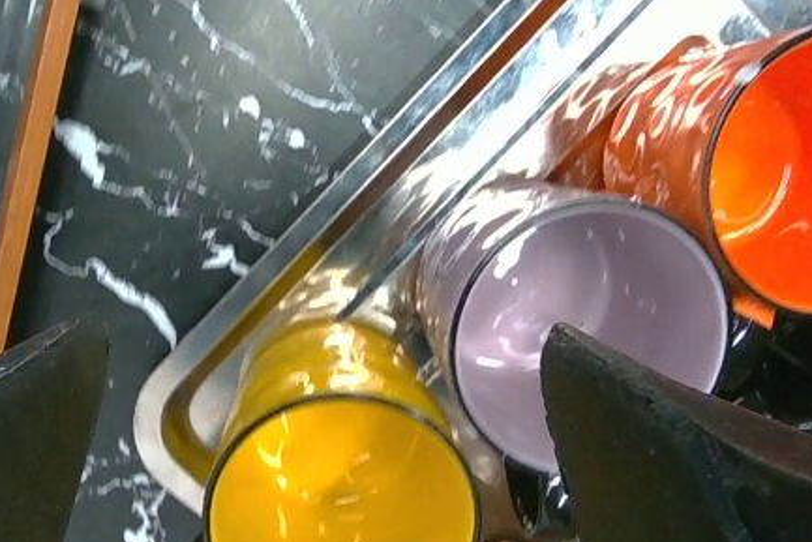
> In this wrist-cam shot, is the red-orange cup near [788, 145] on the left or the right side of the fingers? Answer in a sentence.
Relative to the end effector, the red-orange cup near [788, 145] falls on the right.
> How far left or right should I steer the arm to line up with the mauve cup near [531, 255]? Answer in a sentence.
Taken left-right from the claw, the mauve cup near [531, 255] is located 3.4 inches right.
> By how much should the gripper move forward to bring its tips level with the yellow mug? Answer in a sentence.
For the fingertips to be even with the yellow mug, the arm must advance 1.4 inches.
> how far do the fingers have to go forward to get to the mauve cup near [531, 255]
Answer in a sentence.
Only counting the approach direction, the mauve cup near [531, 255] is forward of the fingertip plane by 4.4 inches.
